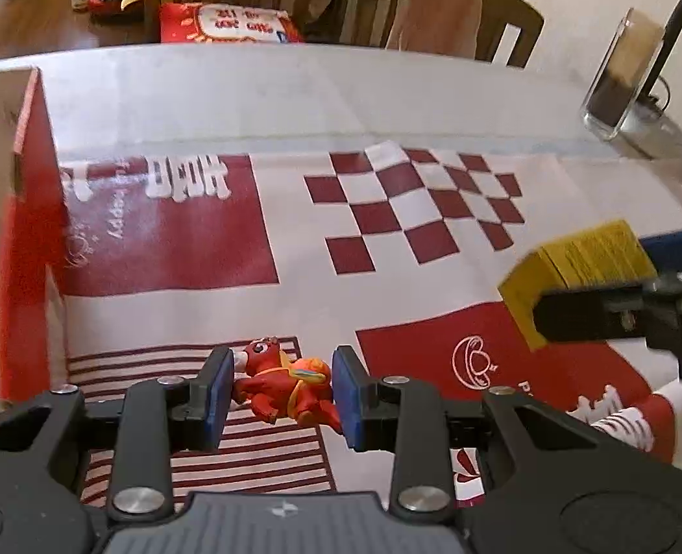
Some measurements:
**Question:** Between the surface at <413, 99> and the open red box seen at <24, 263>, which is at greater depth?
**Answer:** The surface at <413, 99>

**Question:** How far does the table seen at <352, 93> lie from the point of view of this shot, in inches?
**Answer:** Roughly 18.5 in

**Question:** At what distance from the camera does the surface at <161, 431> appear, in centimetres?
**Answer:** Roughly 7.9 cm

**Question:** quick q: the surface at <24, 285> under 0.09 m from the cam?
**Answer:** No

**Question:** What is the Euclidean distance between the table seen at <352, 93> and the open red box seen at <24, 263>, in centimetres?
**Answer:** Roughly 38.1 cm

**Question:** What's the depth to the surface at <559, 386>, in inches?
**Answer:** Roughly 11.5 in

